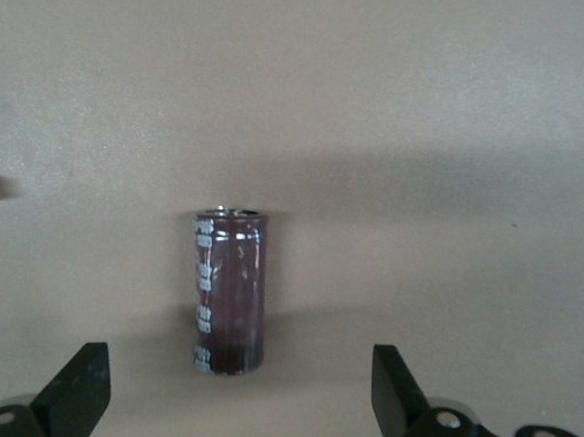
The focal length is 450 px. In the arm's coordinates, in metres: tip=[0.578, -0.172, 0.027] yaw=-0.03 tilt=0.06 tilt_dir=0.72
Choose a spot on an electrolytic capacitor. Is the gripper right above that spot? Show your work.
Electrolytic capacitor: at (232, 291)
Going straight down, the gripper lands at: (240, 364)
Error right in the picture ≈ -0.003 m
Error up in the picture ≈ 0.029 m
Picture right, in the arm's axes = (cos(yaw), sin(yaw)) = (cos(-0.03), sin(-0.03)) = (1.000, -0.030)
Picture up, in the arm's axes = (-sin(yaw), cos(yaw)) = (0.030, 1.000)
Move = error right × picture right + error up × picture up = -0.003 × (1.000, -0.030) + 0.029 × (0.030, 1.000) = (-0.002, 0.029) m
Goal = tip + move = (0.578, -0.172) + (-0.002, 0.029) = (0.576, -0.143) m
Distance to move = √((-0.002)² + 0.029²) = 0.029 m
Lined up (within 0.02 m)? 0.029 ≥ 0.02, so no
